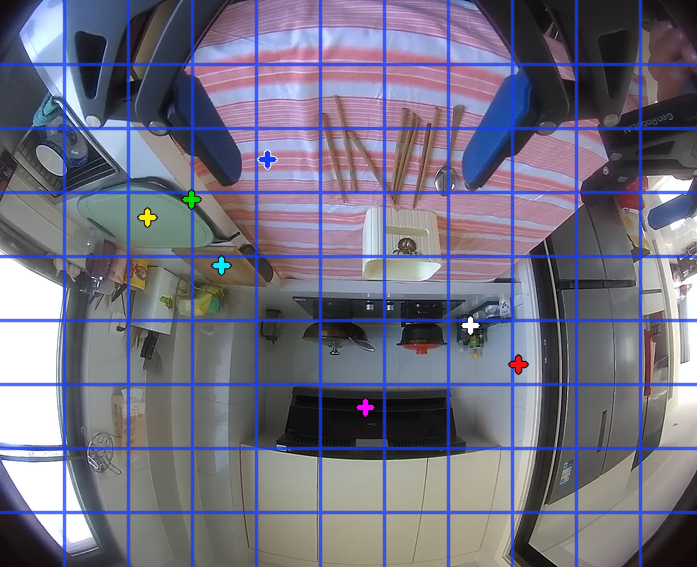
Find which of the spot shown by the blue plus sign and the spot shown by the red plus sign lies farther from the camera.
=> spot shown by the red plus sign
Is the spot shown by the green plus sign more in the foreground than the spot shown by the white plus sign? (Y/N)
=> Y
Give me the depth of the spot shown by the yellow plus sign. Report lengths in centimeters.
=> 46.9
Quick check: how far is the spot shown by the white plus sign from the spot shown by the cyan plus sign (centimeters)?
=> 126.7
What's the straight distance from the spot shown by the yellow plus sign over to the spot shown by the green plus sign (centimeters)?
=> 15.9
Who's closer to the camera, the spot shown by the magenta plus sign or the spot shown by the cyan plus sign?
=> spot shown by the cyan plus sign
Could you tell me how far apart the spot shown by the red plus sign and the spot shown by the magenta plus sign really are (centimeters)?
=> 80.2
